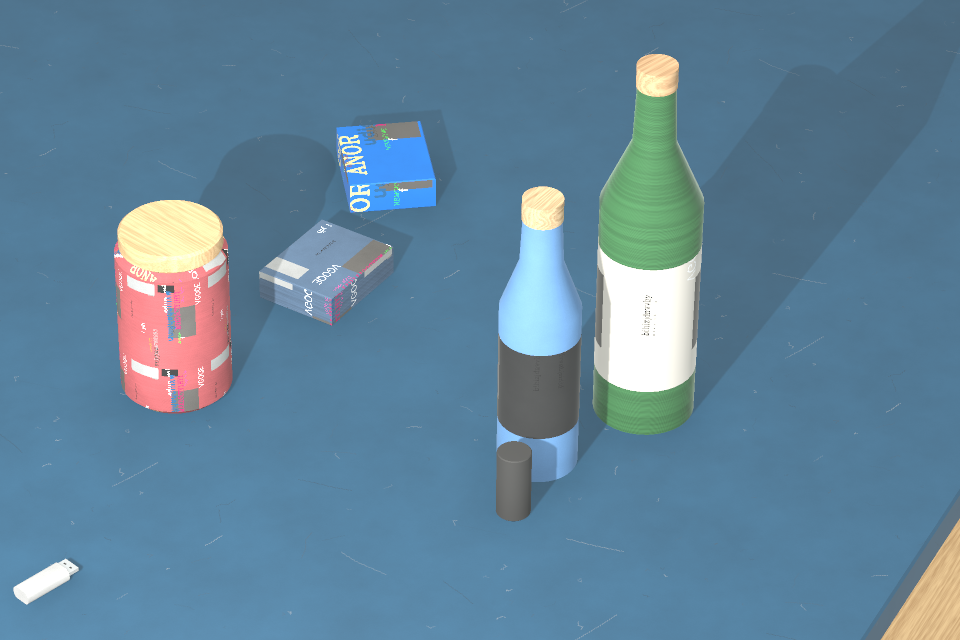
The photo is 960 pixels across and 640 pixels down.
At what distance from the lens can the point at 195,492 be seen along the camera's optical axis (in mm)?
2842

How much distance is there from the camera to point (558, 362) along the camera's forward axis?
279.5 centimetres

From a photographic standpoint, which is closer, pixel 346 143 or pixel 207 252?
pixel 207 252

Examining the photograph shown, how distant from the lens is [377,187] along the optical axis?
10.251 ft

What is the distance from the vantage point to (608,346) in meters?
2.871

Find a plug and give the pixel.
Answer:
[45, 581]

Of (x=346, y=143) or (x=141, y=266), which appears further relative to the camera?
(x=346, y=143)

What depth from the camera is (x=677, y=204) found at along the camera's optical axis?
2794 millimetres

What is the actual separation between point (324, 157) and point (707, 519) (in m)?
0.553

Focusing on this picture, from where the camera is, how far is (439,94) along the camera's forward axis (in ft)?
10.761

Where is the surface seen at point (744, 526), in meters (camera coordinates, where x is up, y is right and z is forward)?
(-0.149, 0.191, 2.816)

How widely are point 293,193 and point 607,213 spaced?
16.77 inches

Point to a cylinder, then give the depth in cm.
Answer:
(513, 481), 279.6 cm

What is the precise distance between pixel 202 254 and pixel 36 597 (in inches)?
11.25

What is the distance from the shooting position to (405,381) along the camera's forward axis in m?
2.954

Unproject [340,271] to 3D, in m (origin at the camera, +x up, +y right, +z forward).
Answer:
(0.038, -0.108, 3.024)

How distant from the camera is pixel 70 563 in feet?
9.065

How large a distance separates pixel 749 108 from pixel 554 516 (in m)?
0.574

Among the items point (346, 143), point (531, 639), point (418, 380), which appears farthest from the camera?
point (346, 143)
